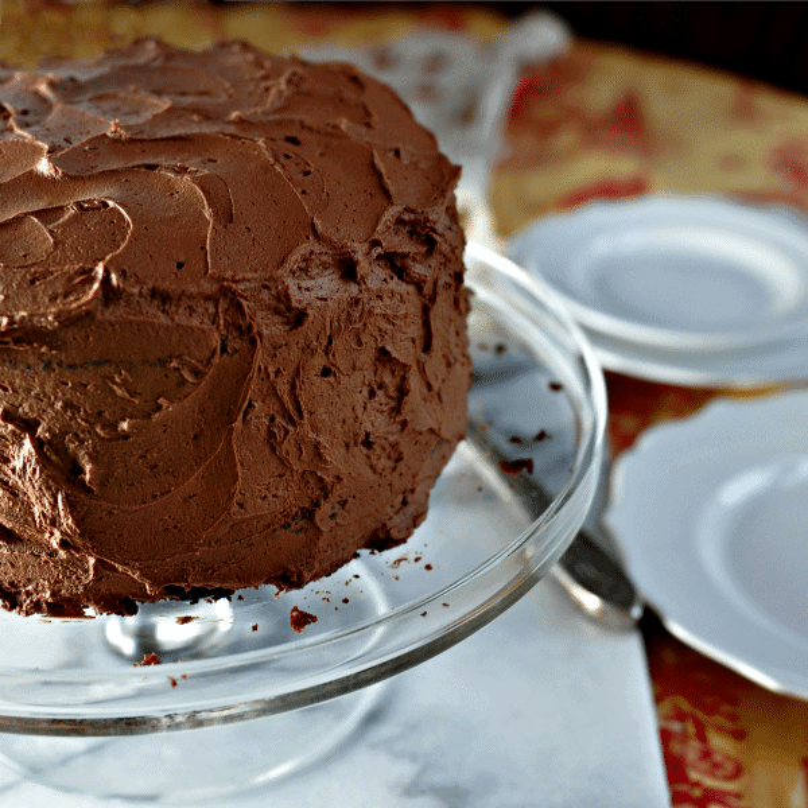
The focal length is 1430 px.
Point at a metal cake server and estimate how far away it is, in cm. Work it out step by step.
Position in the image: (579, 556)
Endpoints: (472, 422), (633, 626)
Size in the image = sqrt((633 - 472)^2 + (626 - 422)^2) = 260 px
Physical size ≈ 11.5 cm
Depth = focal length * physical size / size in the image = 1430 * 11.5 / 260 = 63.2 cm
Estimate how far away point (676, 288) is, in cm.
83.4
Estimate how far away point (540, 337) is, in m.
0.661
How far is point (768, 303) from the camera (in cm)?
82.1
